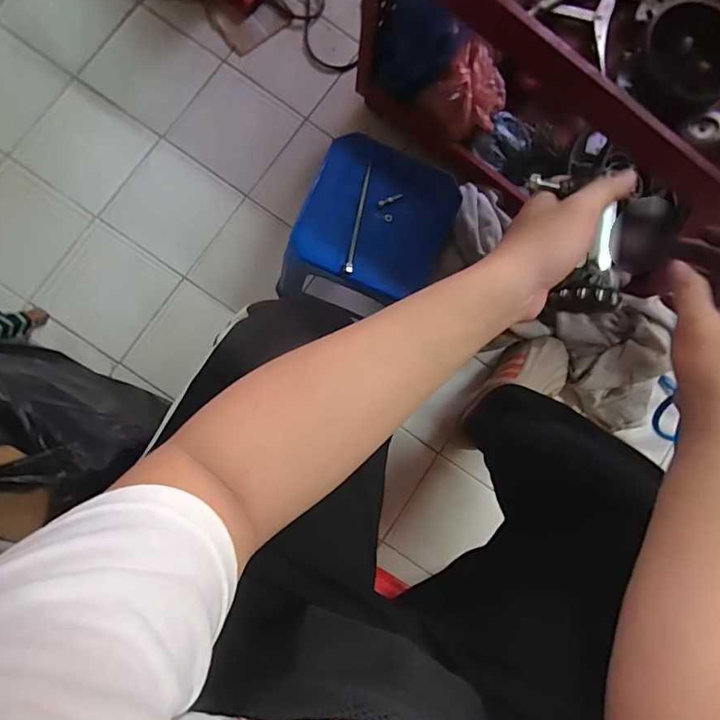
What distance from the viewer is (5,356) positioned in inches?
28.04

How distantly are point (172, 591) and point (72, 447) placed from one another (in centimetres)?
50.5

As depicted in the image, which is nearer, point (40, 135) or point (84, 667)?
point (84, 667)

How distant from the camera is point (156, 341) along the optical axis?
0.912 metres

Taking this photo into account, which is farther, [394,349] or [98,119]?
[98,119]

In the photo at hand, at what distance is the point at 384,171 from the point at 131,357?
0.588 metres

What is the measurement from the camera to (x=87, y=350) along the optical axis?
2.893 feet

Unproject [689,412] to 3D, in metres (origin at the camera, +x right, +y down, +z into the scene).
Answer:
(0.249, 0.040, 0.351)

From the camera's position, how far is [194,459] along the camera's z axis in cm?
27.8

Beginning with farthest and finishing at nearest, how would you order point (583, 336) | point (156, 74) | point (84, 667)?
point (156, 74)
point (583, 336)
point (84, 667)

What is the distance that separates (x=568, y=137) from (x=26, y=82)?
105.4cm

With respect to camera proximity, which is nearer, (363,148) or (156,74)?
(363,148)

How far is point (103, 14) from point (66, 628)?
129.7cm

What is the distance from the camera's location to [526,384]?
851 mm

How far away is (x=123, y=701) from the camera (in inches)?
6.29

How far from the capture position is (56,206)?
933 millimetres

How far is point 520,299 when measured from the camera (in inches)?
12.99

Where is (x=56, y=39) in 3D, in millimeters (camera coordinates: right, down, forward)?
(-652, -690, 1006)

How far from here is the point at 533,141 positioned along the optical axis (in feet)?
2.936

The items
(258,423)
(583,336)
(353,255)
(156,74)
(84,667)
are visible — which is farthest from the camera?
(156,74)

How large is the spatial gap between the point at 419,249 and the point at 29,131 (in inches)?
32.56

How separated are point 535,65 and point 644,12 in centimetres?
24.4

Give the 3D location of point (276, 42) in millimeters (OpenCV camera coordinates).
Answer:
(-174, -668, 974)
